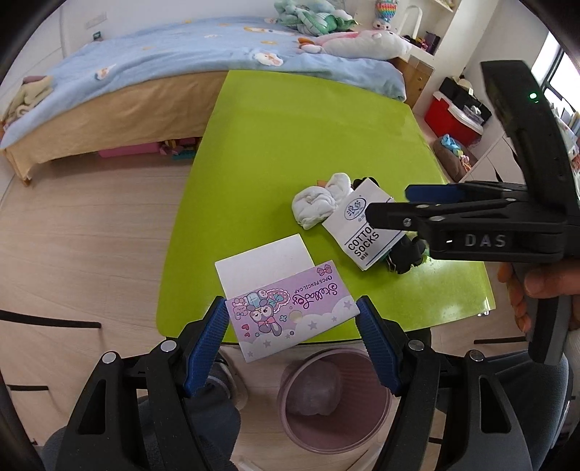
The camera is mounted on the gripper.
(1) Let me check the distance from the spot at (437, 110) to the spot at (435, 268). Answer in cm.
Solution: About 171 centimetres
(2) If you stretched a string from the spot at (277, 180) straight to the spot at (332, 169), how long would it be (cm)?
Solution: About 8 centimetres
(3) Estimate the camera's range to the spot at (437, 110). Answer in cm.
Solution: About 121 centimetres
